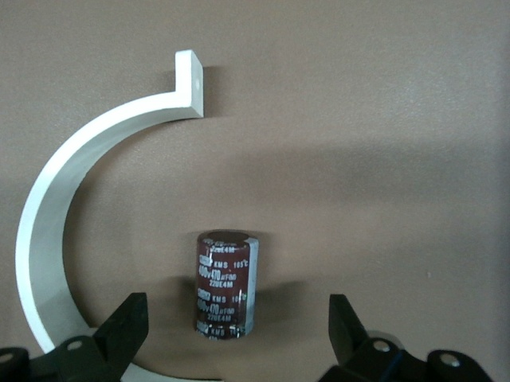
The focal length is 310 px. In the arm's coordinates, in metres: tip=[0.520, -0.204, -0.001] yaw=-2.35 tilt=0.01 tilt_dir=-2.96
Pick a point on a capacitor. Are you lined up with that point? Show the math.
Capacitor: pixel (226, 284)
Spot straight below the gripper: (238, 311)
Gap right in the picture ~ -0.004 m
Gap up in the picture ~ 0.023 m
Picture right, in the arm's axes = (cos(yaw), sin(yaw)) = (cos(-2.35), sin(-2.35)) = (-0.703, -0.711)
Picture up, in the arm's axes = (-sin(yaw), cos(yaw)) = (0.711, -0.703)
Move = gap right * picture right + gap up * picture up = -0.004 * (-0.703, -0.711) + 0.023 * (0.711, -0.703) = (0.019, -0.013) m
Goal = tip + move = (0.520, -0.204) + (0.019, -0.013) = (0.539, -0.217) m
Length of the move = sqrt(0.019**2 + (-0.013)**2) = 0.023 m
Lined up (within 0.02 m)? 0.023 >= 0.02, so no
